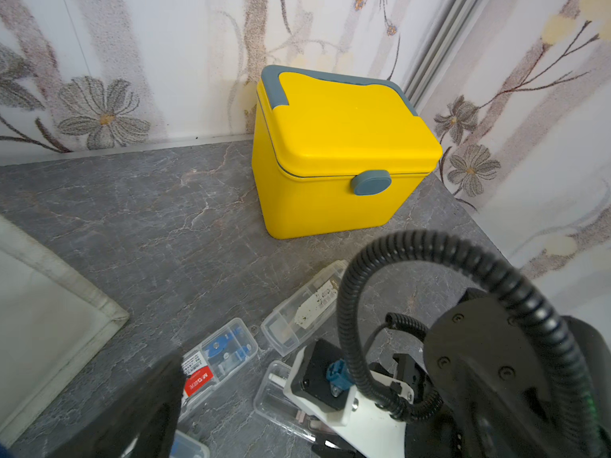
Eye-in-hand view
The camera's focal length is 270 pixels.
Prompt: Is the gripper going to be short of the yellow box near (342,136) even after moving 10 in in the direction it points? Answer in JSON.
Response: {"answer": false}

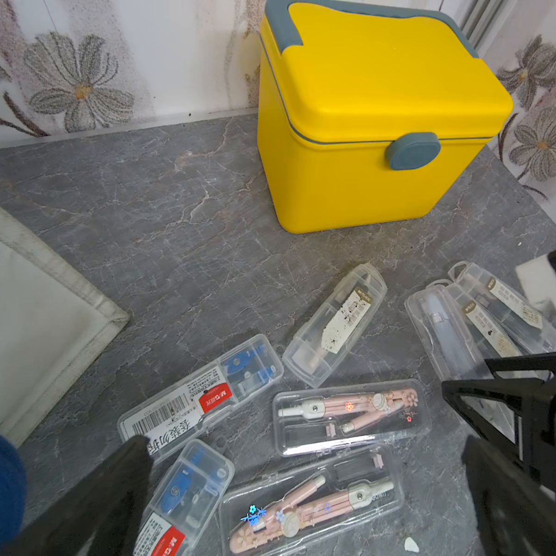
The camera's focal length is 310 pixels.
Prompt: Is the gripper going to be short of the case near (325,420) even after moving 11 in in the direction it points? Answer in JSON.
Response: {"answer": false}

